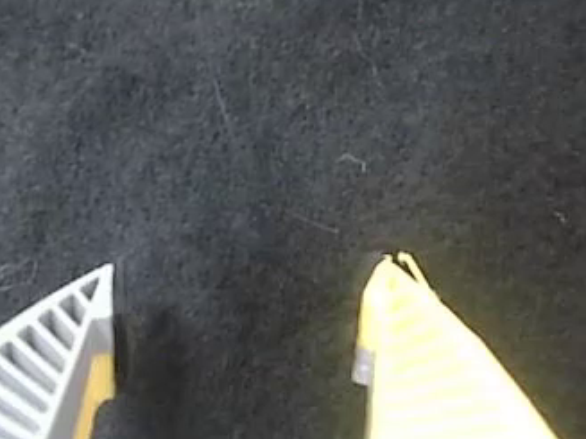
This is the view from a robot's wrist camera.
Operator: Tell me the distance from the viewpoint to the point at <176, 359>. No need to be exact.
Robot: 0.14m
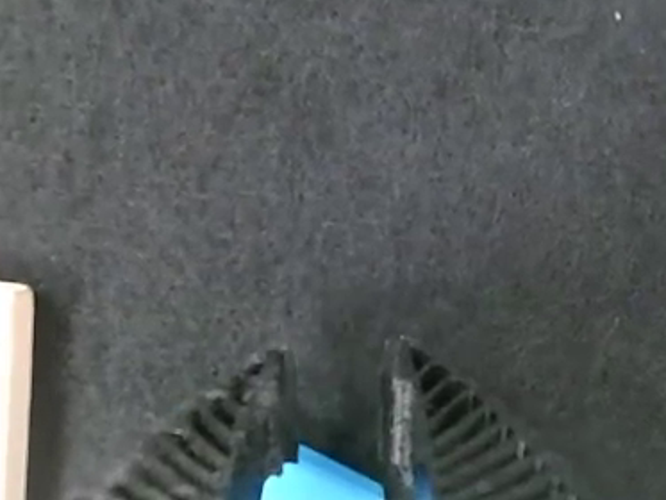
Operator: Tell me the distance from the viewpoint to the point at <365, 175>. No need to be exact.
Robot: 0.14m
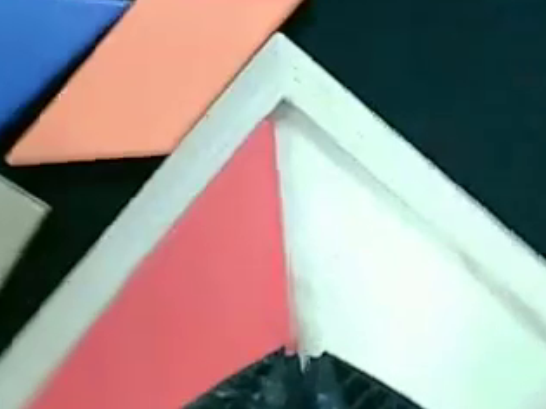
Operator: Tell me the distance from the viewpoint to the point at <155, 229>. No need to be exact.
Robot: 0.18m
